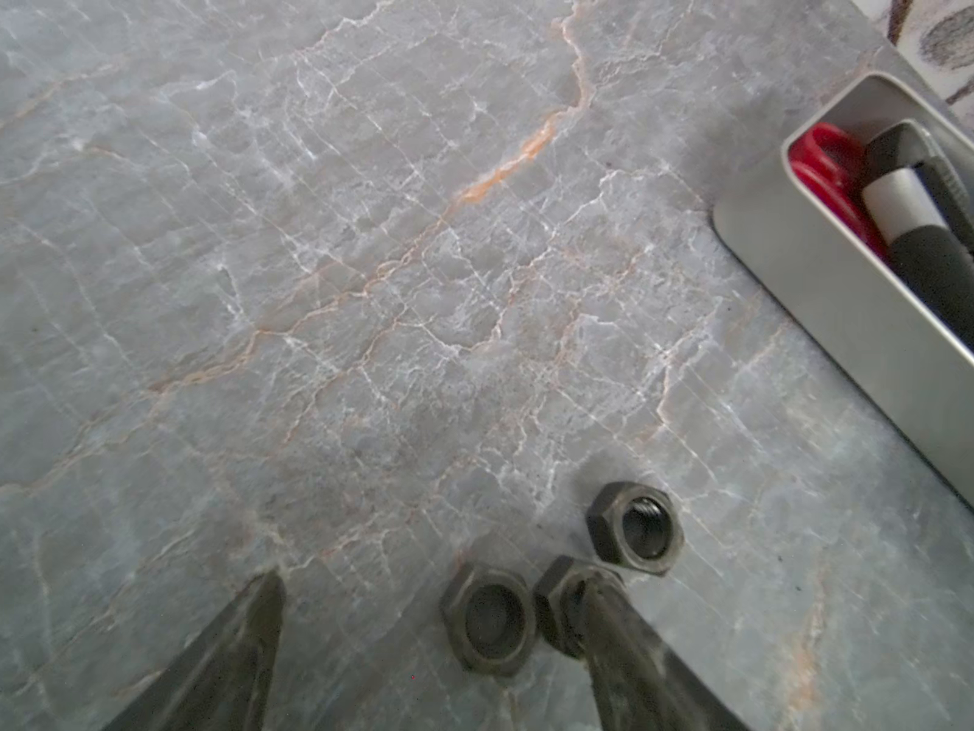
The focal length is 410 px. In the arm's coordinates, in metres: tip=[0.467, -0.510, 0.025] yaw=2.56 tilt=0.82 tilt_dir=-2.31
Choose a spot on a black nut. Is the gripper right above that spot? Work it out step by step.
Black nut: at (488, 613)
Spot straight below the gripper: (415, 588)
Offset right in the image ≈ 0.017 m
Offset up in the image ≈ -0.006 m
Image right, in the arm's axes = (cos(yaw), sin(yaw)) = (cos(2.56), sin(2.56)) = (-0.836, 0.549)
Image up, in the arm's axes = (-sin(yaw), cos(yaw)) = (-0.549, -0.836)
Move = offset right × image right + offset up × image up = 0.017 × (-0.836, 0.549) + (-0.006) × (-0.549, -0.836) = (-0.011, 0.014) m
New position = tip + move = (0.467, -0.510) + (-0.011, 0.014) = (0.456, -0.496) m
Distance to move = √((-0.011)² + 0.014²) = 0.018 m
Lined up (within 0.02 m)? 0.018 < 0.02, so yes
